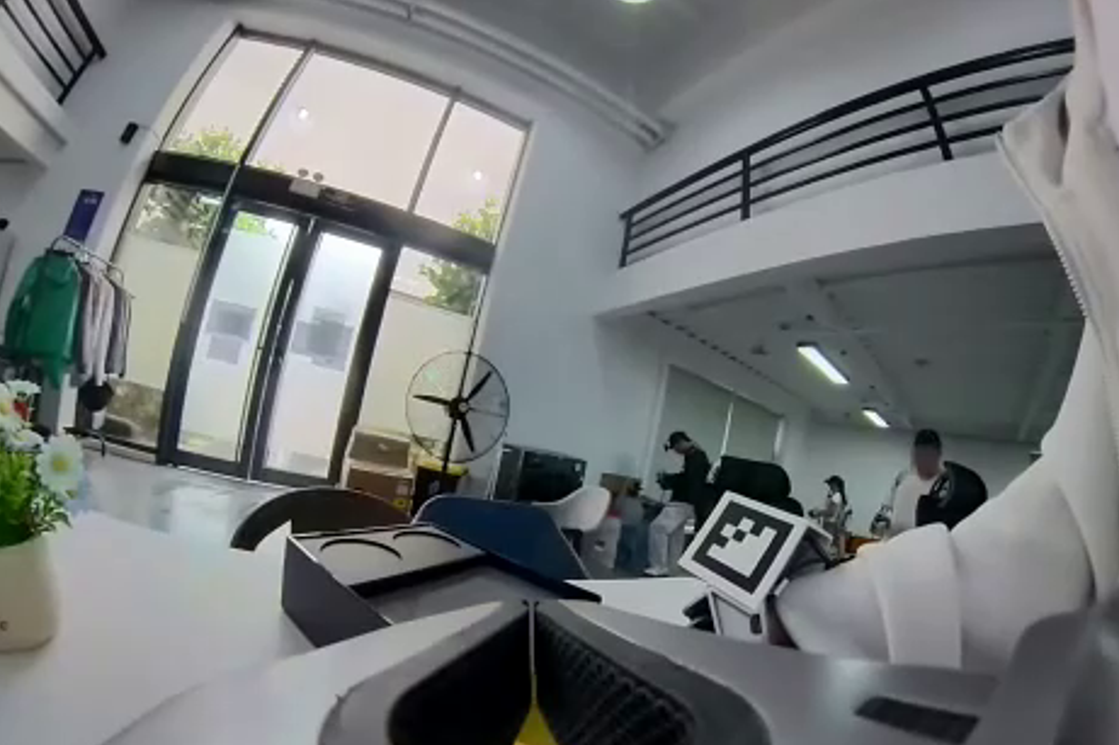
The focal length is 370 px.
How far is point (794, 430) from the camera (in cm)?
565.2
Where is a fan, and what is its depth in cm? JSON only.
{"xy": [459, 406], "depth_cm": 248.1}
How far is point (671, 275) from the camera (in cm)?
289.9
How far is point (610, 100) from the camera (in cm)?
323.0
